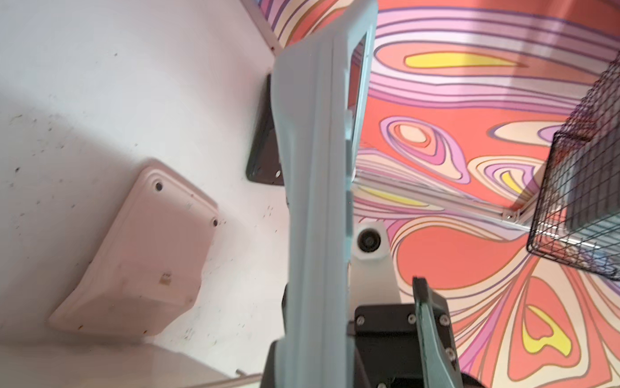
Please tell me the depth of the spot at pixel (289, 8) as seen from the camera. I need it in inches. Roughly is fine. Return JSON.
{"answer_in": 15}
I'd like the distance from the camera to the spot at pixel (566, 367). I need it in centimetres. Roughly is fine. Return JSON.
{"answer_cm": 58}
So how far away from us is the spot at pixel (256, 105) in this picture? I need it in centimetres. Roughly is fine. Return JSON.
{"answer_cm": 42}
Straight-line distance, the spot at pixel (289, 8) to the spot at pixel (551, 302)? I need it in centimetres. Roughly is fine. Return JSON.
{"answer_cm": 76}
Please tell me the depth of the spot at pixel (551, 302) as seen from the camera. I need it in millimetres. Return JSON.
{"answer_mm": 620}
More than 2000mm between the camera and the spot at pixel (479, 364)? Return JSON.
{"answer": false}
